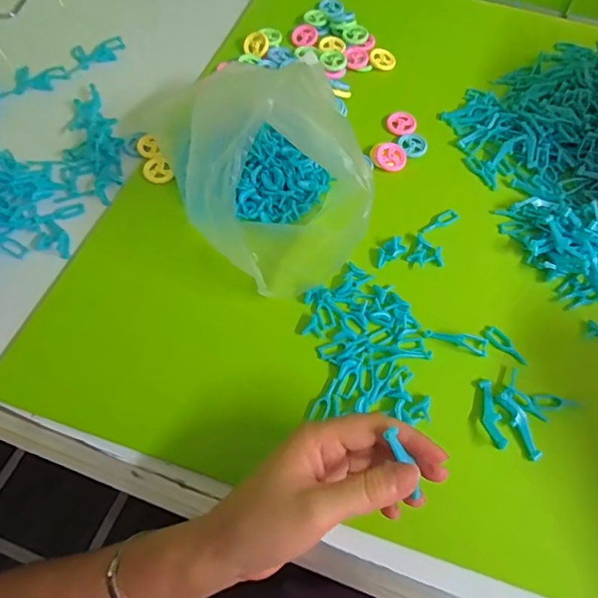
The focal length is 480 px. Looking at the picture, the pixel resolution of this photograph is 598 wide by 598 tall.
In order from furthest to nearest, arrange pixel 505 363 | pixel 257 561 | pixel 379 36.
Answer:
pixel 379 36 → pixel 505 363 → pixel 257 561

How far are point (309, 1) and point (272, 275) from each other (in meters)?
0.349

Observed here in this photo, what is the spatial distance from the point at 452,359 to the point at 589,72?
1.107 feet

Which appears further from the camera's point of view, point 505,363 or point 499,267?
point 499,267

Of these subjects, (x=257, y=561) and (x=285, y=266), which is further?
(x=285, y=266)

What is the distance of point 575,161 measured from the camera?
425 millimetres

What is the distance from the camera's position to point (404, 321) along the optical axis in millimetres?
378

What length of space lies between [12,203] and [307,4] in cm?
36.9

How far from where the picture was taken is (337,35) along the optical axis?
1.707 feet

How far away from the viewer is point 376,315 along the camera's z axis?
0.384 meters

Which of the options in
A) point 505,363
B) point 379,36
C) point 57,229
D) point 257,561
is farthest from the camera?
point 379,36

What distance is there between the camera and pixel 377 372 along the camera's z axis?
367mm

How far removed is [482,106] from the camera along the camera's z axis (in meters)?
0.466

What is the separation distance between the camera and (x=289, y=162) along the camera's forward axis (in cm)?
43.8

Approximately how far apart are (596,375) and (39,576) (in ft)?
1.343

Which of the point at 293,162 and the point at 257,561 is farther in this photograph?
the point at 293,162

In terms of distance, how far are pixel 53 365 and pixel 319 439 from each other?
0.241 m

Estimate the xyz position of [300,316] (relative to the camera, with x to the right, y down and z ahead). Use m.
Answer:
(0.003, 0.014, 0.396)

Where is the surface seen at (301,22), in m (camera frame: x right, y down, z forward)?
(0.006, -0.308, 0.530)

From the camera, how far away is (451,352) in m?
0.372

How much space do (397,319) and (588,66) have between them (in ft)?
1.130

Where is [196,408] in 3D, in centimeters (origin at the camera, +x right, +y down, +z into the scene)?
(-8.0, 8.8, 40.7)

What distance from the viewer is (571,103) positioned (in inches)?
17.14
